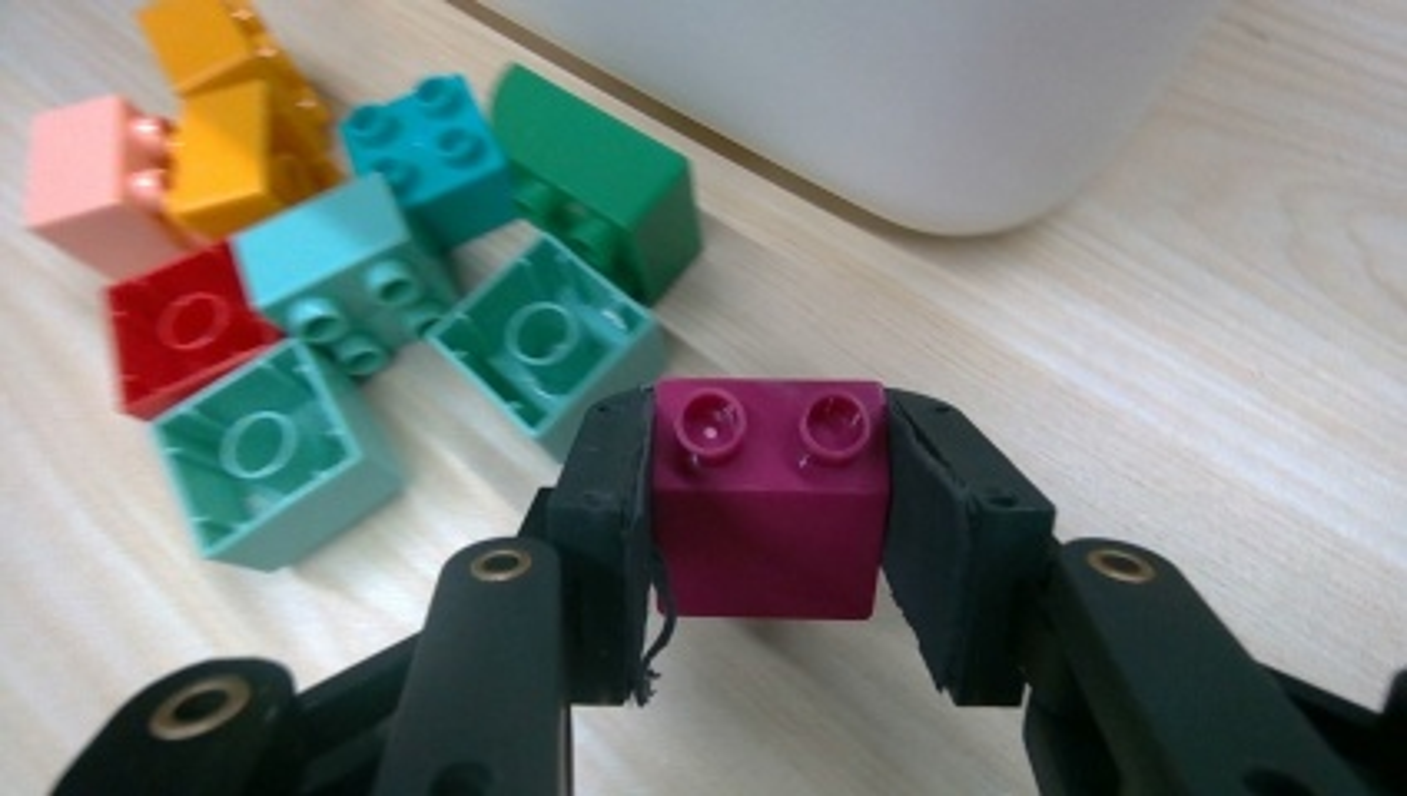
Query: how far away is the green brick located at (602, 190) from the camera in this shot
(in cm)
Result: Estimated at 13.6 centimetres.
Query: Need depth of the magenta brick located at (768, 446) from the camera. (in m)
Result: Depth: 0.094 metres.
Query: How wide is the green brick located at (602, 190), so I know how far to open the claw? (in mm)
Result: 25 millimetres, roughly.
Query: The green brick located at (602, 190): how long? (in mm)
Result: I make the green brick located at (602, 190) about 51 millimetres.
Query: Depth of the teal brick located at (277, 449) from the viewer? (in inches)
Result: Roughly 5.5 inches.
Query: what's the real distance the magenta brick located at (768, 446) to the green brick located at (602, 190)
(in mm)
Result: Approximately 67 millimetres.
